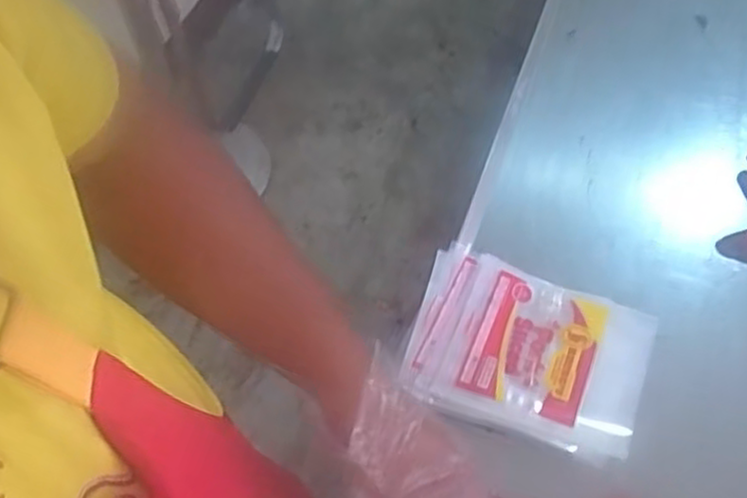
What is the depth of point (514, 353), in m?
0.70
